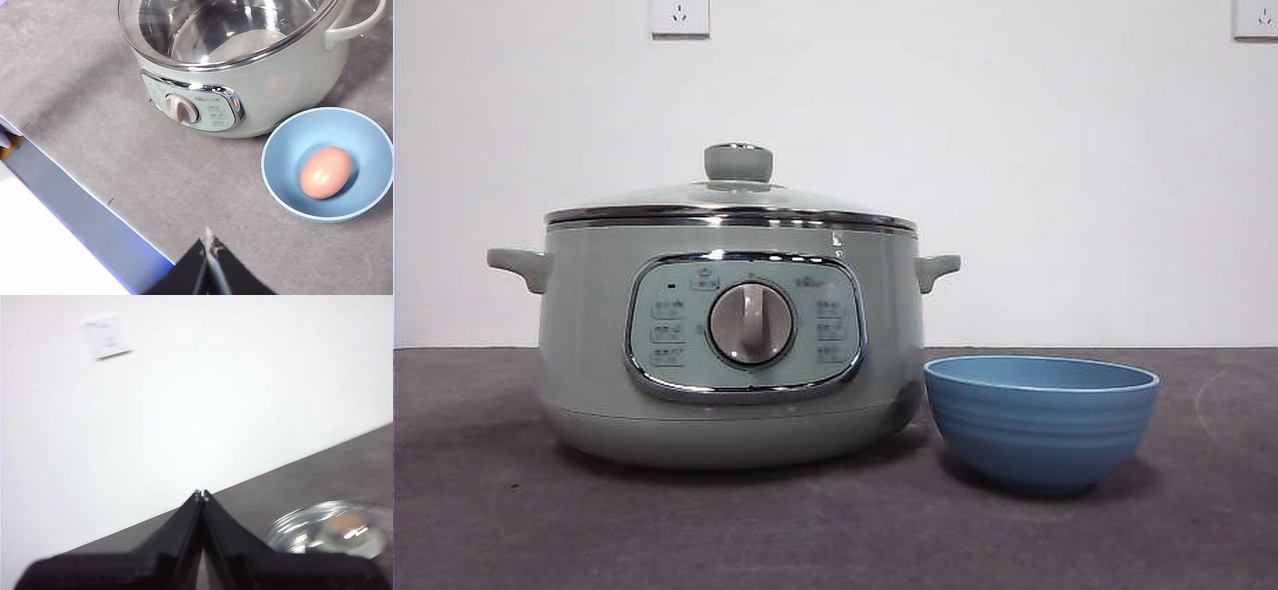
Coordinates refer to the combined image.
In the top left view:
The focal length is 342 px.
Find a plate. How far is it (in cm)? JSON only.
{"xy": [287, 189], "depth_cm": 36.4}
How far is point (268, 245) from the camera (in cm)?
36.6
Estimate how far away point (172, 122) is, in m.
0.470
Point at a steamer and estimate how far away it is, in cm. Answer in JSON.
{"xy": [264, 83], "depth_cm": 32.6}
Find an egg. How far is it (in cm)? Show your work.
Pixel: (326, 172)
Endpoints: (305, 193), (346, 152)
Size in the image = √((346 − 305)² + (193 − 152)²) = 58 px
Real size ≈ 5.7 cm
Depth = focal length × real size ÷ size in the image = 342 × 5.7 ÷ 58 = 33.6 cm
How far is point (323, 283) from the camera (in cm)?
33.5
